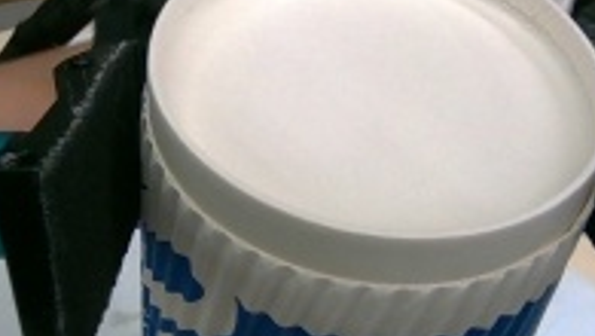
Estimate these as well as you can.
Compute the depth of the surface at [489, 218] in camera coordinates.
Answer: 3.0 inches.
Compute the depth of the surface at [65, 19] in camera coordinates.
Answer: 11.2 inches.
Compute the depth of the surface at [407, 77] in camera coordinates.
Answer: 3.6 inches.
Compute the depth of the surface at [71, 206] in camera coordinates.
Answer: 3.1 inches.
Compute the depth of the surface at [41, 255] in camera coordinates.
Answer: 3.0 inches.
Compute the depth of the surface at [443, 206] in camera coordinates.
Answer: 3.0 inches.
